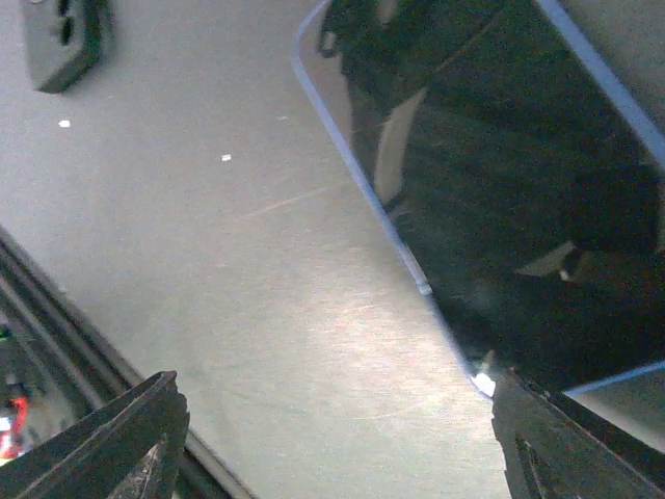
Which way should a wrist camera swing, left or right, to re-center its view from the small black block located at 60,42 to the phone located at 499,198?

right

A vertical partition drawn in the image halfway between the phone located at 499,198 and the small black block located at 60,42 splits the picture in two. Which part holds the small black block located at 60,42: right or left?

left

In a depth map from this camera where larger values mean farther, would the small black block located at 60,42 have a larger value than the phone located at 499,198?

yes

